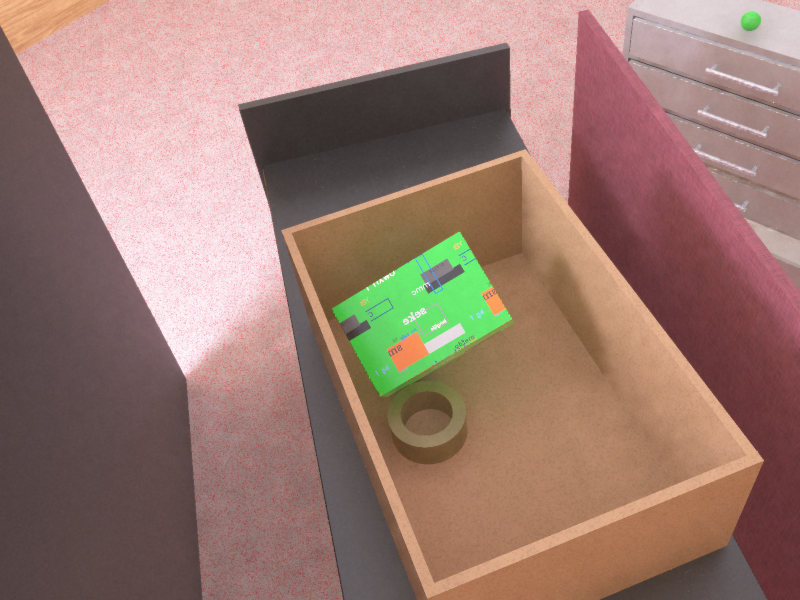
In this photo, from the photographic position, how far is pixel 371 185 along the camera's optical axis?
162.4cm

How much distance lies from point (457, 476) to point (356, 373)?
0.804 feet

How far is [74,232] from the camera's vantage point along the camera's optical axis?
1517 millimetres

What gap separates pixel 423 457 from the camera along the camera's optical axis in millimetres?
1198

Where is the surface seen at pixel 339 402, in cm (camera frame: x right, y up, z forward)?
(-9.4, -16.0, 130.3)

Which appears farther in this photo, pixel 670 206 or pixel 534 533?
pixel 670 206

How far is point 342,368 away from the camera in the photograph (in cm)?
107.0

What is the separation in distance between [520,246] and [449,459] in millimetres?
423

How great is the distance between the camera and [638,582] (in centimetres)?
106.9

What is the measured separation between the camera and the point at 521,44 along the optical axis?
117.07 inches

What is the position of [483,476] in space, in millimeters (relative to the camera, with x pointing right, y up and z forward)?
(119, -251, 1189)

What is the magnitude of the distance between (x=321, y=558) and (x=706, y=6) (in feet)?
5.022

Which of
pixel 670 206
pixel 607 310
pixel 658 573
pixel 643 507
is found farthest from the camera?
pixel 670 206

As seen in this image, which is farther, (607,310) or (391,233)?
(391,233)

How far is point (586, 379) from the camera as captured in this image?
4.187 ft

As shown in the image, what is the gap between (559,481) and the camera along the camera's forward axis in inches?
46.11

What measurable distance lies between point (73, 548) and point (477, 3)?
261.4 centimetres
